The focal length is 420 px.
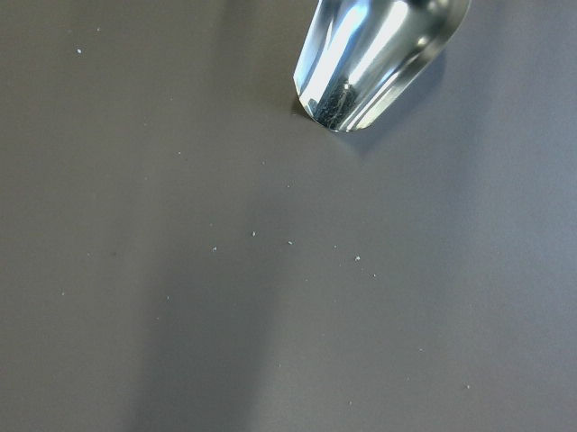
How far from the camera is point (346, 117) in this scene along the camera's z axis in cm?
30.8

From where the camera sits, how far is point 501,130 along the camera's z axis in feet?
1.031

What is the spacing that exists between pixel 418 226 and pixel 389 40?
137mm

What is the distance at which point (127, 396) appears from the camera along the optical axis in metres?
0.315

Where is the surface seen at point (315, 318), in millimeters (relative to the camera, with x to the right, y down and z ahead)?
(19, 78, 312)

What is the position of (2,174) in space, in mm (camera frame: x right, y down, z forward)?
(-230, -32, 332)

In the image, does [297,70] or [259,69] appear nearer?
[297,70]

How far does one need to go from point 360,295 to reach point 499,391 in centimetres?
12.1

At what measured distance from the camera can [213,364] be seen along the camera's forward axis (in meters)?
0.313

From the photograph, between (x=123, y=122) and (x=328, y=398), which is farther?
(x=123, y=122)

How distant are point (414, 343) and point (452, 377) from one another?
36mm

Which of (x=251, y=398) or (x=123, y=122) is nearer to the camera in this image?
(x=251, y=398)

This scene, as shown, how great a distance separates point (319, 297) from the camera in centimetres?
31.3

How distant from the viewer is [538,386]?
0.300 meters

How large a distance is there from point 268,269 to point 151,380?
0.399 ft

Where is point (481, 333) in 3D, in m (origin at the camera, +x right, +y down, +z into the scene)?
(0.141, 0.087, 0.305)

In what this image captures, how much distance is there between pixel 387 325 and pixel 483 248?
9.1 cm

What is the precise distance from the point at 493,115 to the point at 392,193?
97 mm

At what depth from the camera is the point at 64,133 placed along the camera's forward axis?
33.2 centimetres

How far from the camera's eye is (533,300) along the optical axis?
0.304 m

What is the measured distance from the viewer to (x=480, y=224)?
0.310 meters
